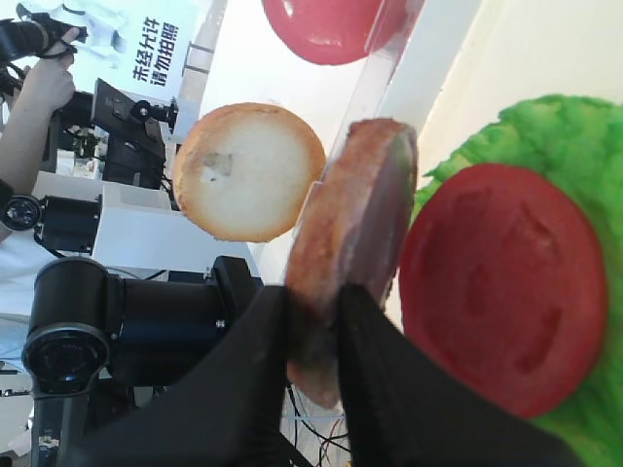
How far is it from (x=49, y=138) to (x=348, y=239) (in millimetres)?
1483

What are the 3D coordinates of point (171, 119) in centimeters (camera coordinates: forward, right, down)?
(112.4, -33.6, -23.4)

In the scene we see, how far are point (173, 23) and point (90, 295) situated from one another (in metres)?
2.273

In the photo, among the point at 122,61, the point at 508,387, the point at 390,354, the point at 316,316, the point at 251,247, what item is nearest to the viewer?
the point at 390,354

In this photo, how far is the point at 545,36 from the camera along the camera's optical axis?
18.5 centimetres

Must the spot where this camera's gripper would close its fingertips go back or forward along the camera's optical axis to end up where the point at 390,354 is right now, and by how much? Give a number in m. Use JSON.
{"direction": "back", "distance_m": 0.038}

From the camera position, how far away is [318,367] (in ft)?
0.386

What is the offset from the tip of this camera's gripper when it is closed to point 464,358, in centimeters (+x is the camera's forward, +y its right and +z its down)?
(3.6, 5.0, 2.1)

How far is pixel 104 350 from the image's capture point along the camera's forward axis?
1.254ft

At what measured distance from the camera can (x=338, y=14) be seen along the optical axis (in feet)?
0.794

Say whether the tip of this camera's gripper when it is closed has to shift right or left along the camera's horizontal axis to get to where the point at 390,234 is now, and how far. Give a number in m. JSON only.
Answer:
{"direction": "right", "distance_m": 0.023}

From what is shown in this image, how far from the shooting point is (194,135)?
10.73 inches

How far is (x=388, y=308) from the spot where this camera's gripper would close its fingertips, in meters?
0.131

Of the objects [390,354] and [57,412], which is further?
[57,412]

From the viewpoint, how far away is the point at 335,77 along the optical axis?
0.340 m

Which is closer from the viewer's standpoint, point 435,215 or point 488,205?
point 488,205

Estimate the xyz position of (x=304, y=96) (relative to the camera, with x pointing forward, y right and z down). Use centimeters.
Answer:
(38.1, -0.8, -9.7)

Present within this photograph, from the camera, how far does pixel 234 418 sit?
0.207 ft

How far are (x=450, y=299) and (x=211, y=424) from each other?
0.123 meters

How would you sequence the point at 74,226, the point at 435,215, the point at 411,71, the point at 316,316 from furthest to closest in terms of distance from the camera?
the point at 74,226 > the point at 411,71 > the point at 435,215 > the point at 316,316

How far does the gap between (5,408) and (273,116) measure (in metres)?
3.930

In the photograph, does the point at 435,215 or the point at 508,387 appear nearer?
the point at 508,387

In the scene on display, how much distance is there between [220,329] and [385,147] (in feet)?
1.154

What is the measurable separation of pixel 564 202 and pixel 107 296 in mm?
378

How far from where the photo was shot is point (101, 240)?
2.817ft

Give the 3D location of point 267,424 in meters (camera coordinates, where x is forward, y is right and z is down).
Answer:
(0.084, -0.008, 0.036)

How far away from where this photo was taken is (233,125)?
10.82 inches
